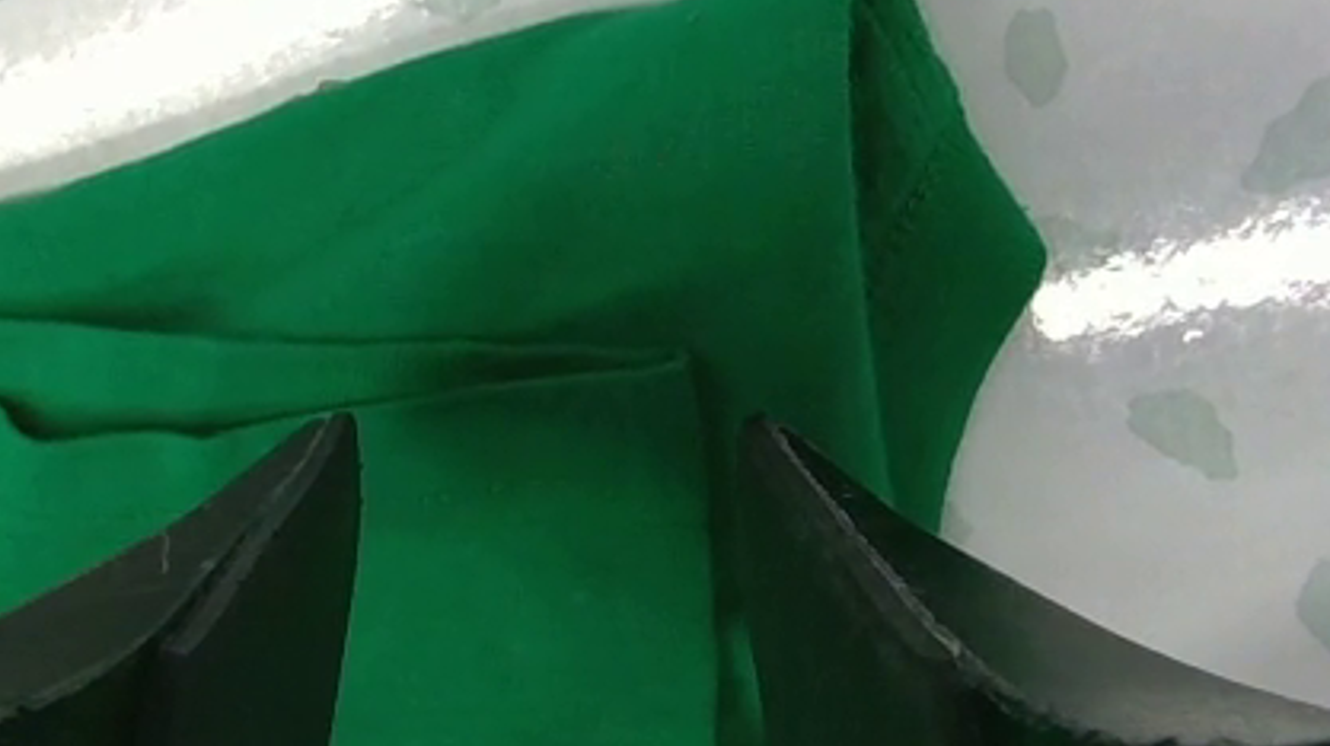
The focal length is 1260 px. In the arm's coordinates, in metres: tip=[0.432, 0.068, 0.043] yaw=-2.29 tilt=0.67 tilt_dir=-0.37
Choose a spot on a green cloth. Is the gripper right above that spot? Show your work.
Green cloth: pixel (588, 240)
Where the gripper would land: (559, 430)
Error right in the image ≈ 0.004 m
Error up in the image ≈ 0.025 m
Image right, in the arm's axes = (cos(yaw), sin(yaw)) = (cos(-2.29), sin(-2.29)) = (-0.659, -0.752)
Image up, in the arm's axes = (-sin(yaw), cos(yaw)) = (0.752, -0.659)
Move = error right · image right + error up · image up = 0.004 · (-0.659, -0.752) + 0.025 · (0.752, -0.659) = (0.016, -0.019) m
New position = tip + move = (0.432, 0.068) + (0.016, -0.019) = (0.448, 0.049) m
Length of the move = √(0.016² + (-0.019)²) = 0.025 m
Lined up (within 0.02 m)? 0.025 ≥ 0.02, so no
